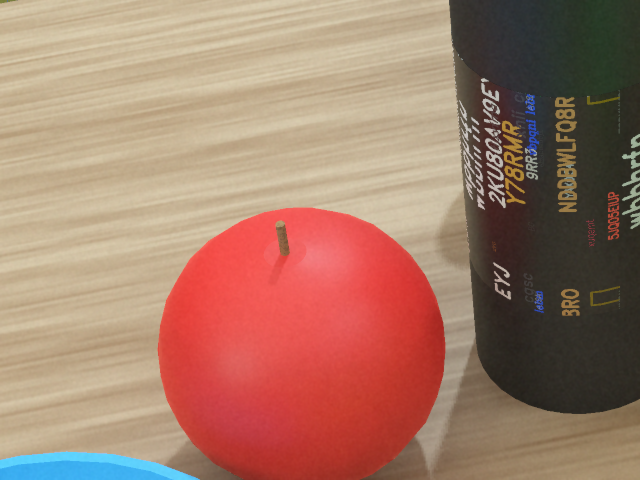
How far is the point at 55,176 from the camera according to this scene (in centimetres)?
61.4

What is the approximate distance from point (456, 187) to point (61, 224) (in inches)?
5.18

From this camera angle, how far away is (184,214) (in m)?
0.59

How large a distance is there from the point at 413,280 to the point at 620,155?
0.215ft

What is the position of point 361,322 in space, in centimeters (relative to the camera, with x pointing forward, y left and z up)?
(45.6, -1.1, -2.1)

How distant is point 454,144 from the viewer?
60.3 cm

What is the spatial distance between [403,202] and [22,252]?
0.414ft

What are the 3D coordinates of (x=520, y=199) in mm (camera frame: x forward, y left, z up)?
(460, -52, 10)

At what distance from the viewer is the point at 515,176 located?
1.494ft

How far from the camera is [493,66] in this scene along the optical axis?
43.6 centimetres

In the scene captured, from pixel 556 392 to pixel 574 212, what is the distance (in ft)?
0.23

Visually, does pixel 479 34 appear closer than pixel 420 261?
Yes

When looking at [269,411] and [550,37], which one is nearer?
[550,37]

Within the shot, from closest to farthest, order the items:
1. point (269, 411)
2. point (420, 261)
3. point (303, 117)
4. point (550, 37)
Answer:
point (550, 37)
point (269, 411)
point (420, 261)
point (303, 117)

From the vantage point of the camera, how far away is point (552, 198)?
0.46 m

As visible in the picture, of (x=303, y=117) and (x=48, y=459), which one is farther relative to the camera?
(x=303, y=117)

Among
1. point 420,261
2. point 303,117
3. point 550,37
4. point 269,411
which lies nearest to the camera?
point 550,37

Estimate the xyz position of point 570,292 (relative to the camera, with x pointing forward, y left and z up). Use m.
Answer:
(0.477, -0.067, -0.014)

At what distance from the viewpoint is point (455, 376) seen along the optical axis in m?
0.53

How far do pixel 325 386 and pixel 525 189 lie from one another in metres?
0.07

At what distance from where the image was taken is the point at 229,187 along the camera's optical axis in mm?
600

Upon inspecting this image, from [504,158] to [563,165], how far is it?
1.6 cm

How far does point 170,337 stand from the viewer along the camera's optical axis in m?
0.47
